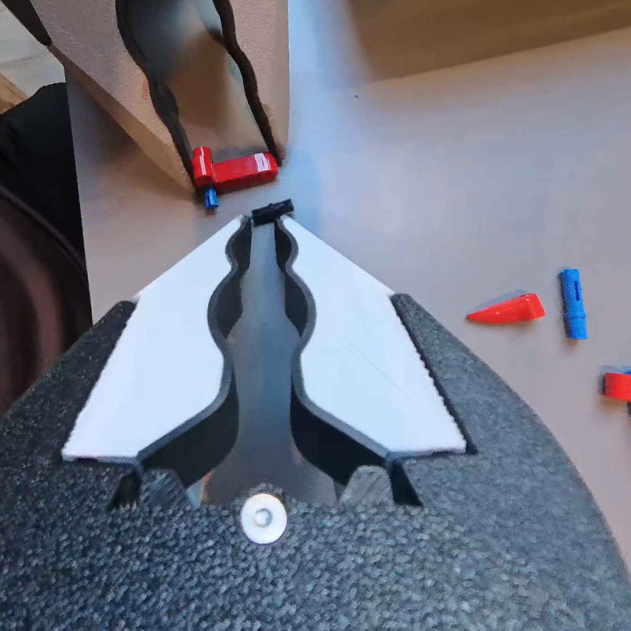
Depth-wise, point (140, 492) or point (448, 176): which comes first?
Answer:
Point (140, 492).
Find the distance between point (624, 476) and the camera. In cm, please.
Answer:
I'd say 15.0 cm.
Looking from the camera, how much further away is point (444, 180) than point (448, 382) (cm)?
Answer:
Close to 7.2 cm.
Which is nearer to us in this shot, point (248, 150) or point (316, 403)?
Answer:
Closer: point (316, 403)
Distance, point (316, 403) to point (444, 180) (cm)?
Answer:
That's roughly 11.5 cm.
